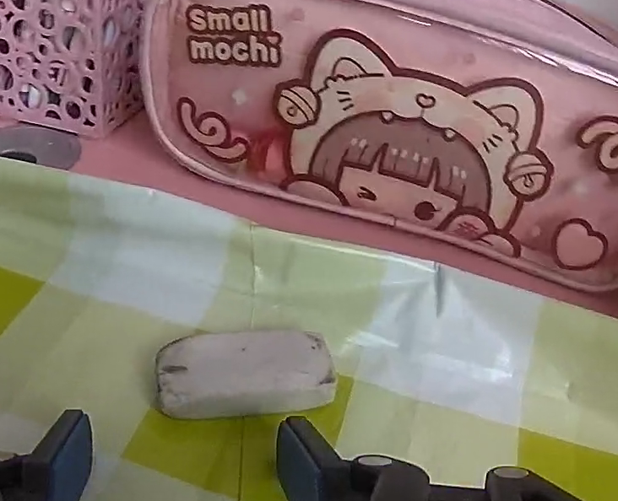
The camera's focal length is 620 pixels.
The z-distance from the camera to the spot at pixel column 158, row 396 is 172 mm.
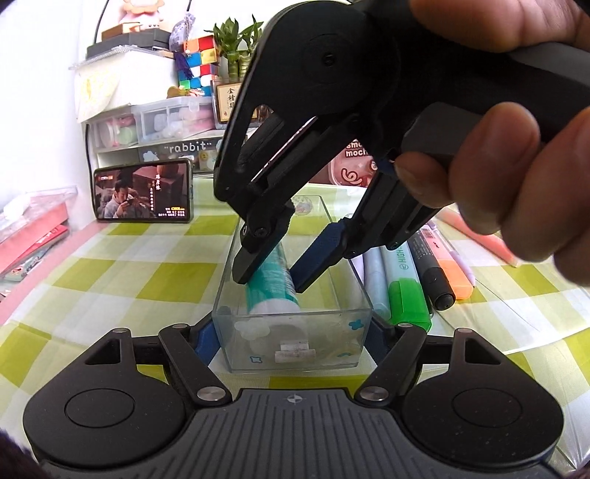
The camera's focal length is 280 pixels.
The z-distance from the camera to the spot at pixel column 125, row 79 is 220 mm.
